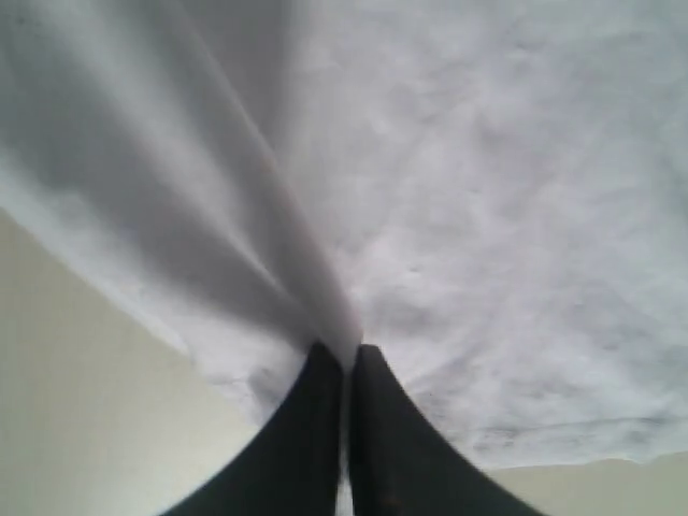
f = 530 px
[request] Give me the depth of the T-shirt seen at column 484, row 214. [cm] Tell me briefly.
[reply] Looks like 18cm.
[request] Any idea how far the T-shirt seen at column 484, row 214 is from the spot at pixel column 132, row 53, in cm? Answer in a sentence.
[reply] The distance is about 11cm.
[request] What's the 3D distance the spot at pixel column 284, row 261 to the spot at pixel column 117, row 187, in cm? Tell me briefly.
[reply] ~5cm
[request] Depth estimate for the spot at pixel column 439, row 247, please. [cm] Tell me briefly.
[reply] Estimated at 18cm.
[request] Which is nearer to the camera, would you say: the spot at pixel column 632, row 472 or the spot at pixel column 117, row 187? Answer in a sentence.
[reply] Pretty sure it's the spot at pixel column 117, row 187.
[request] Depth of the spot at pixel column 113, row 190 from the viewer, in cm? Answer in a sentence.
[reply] It's roughly 14cm from the lens.
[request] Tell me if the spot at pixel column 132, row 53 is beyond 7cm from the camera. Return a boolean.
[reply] True
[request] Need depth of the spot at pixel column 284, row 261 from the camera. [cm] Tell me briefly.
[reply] Close to 16cm.
